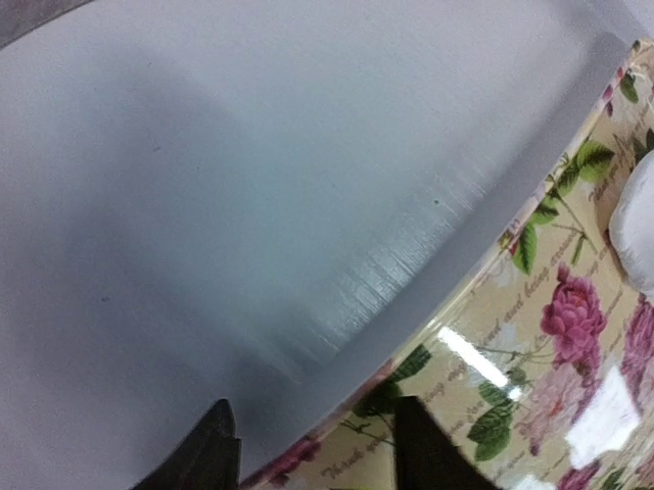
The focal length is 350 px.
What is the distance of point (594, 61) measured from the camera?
0.105 metres

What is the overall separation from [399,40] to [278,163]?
0.191ft

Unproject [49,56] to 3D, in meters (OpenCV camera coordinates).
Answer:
(-0.104, -0.071, 0.094)

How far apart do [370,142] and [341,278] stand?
41 millimetres

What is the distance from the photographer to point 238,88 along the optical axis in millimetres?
98

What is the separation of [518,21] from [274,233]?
124mm

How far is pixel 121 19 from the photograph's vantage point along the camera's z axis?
0.314 ft

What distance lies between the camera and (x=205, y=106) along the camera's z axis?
98mm

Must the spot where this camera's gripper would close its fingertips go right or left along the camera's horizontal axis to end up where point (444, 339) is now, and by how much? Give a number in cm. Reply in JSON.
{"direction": "right", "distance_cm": 3.8}

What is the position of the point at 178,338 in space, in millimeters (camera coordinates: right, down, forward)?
(-43, 30, 97)

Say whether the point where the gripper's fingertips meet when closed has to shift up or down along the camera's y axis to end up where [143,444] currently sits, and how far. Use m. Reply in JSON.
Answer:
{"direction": "down", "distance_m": 0.020}

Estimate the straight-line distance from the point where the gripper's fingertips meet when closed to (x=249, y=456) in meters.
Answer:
0.031

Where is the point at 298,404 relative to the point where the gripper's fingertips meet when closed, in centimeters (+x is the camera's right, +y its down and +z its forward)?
(-0.6, -0.1, 0.5)

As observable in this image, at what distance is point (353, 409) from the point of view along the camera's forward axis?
97 mm

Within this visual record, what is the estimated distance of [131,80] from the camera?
3.79 inches

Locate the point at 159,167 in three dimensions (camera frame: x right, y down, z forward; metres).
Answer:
(-0.048, -0.022, 0.097)

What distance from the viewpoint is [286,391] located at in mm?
99

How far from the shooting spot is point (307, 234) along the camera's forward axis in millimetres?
99

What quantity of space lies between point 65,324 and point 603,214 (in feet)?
0.651

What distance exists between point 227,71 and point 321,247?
6.2 cm

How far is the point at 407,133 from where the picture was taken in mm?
100
